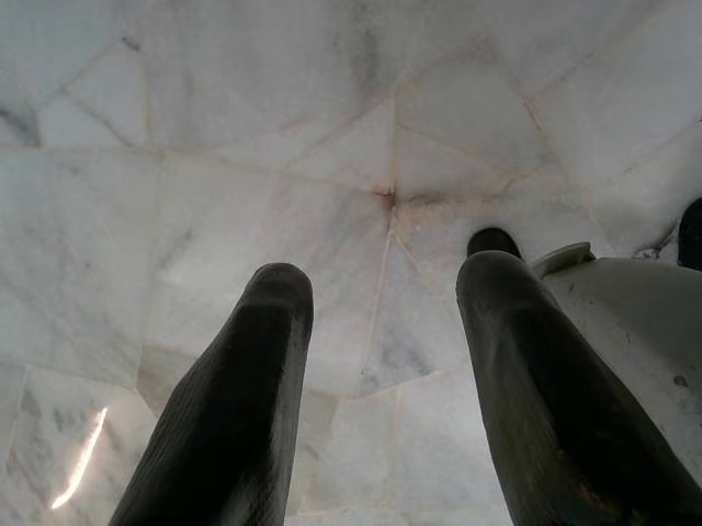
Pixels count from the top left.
* **measured depth of pixel [30, 145] (cm):** 72.7
* **measured depth of pixel [539, 313] (cm):** 7.3
* **measured depth of pixel [473, 171] (cm):** 60.1
